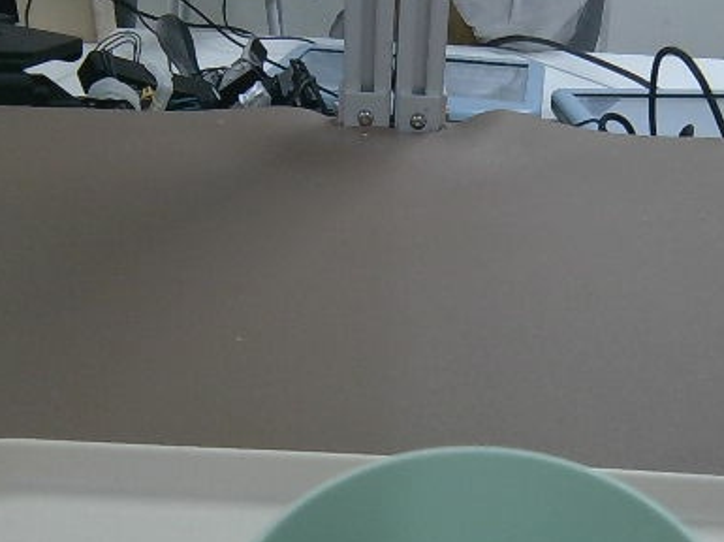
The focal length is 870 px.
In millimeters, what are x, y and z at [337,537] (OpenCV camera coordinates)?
(-4, 44, 144)

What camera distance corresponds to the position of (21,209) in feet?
1.480

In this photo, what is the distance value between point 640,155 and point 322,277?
26.6cm

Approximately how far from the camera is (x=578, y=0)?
48.83 inches

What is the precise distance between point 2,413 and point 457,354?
0.533 ft

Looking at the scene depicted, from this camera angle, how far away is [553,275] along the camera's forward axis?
0.403 meters

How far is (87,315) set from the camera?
0.362 metres

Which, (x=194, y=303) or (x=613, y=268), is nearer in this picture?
(x=194, y=303)

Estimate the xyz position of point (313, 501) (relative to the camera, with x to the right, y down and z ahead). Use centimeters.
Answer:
(-0.8, 3.7, 13.9)

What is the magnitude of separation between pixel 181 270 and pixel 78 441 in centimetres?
12.3

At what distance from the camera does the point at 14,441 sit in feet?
0.873

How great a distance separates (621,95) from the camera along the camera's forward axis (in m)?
0.959

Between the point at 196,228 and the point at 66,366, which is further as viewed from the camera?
the point at 196,228

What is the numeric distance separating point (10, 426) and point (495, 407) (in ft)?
0.537

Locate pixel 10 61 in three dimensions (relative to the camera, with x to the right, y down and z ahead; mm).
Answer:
(-237, -141, 632)

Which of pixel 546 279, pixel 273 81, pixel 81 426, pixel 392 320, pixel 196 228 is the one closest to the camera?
pixel 81 426

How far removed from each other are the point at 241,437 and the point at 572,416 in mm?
116

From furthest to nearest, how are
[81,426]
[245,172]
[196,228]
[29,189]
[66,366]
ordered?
[245,172] → [29,189] → [196,228] → [66,366] → [81,426]

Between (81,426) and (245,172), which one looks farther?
(245,172)

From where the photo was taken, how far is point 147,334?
35.0cm

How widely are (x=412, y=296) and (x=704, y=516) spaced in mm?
164

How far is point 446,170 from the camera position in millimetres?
519

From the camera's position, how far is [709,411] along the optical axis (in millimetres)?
310
